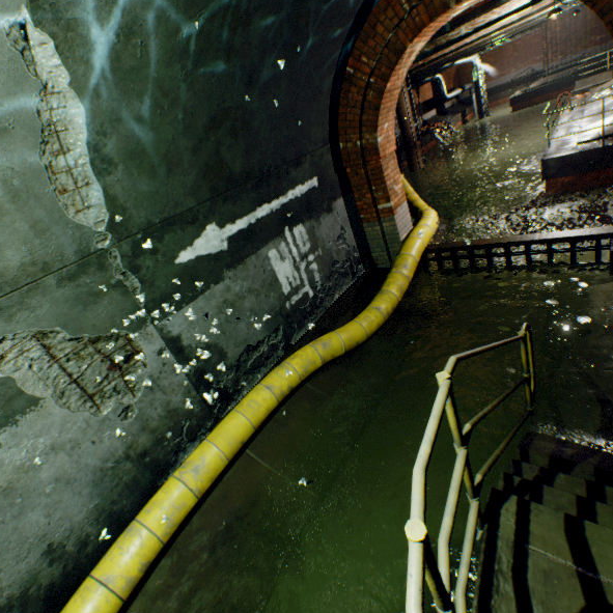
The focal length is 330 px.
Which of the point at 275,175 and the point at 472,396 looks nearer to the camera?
the point at 472,396

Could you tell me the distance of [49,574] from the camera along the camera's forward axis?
287 centimetres

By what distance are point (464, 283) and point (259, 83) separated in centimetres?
495

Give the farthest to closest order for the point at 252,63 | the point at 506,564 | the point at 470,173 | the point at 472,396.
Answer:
the point at 470,173 > the point at 472,396 > the point at 252,63 > the point at 506,564

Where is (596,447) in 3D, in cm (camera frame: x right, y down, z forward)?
(259, 126, 300)

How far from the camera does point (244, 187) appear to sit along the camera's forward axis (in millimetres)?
4436

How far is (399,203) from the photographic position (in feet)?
21.5

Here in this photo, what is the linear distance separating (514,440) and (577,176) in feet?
35.9

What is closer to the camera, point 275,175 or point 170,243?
point 170,243

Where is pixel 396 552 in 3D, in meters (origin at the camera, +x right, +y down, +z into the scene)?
(0.82, 2.22, 3.05)

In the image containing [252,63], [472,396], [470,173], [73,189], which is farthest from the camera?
[470,173]

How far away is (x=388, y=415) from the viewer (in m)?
4.40

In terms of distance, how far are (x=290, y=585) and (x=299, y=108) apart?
5.72m

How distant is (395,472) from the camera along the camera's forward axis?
12.1 feet

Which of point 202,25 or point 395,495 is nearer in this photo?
point 202,25

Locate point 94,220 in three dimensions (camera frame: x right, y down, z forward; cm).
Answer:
(-197, -80, 307)

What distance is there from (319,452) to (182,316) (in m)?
2.35

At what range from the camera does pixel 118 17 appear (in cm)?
227

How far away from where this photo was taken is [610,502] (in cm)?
227

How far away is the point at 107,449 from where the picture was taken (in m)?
3.33

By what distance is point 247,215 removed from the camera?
4.56 metres

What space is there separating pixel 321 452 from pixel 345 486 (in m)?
0.49

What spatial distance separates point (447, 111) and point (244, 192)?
41230 millimetres
